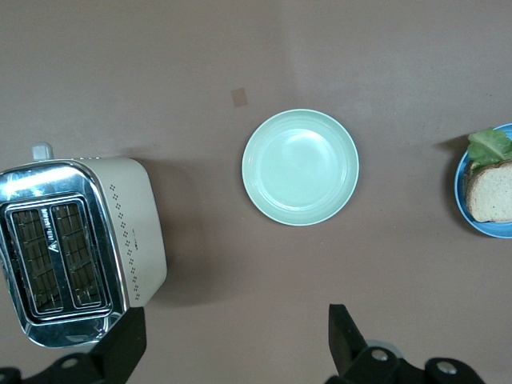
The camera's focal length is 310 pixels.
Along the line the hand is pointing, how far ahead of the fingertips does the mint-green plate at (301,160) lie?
roughly 39cm

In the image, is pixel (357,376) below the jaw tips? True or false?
true

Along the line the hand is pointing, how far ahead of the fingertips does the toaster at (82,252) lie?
roughly 25cm

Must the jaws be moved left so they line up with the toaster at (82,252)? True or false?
true

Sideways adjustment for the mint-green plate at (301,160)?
8cm to the right

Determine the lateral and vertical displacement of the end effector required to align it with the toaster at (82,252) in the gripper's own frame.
23cm to the left, 4cm down

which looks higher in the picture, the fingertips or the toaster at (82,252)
the toaster at (82,252)

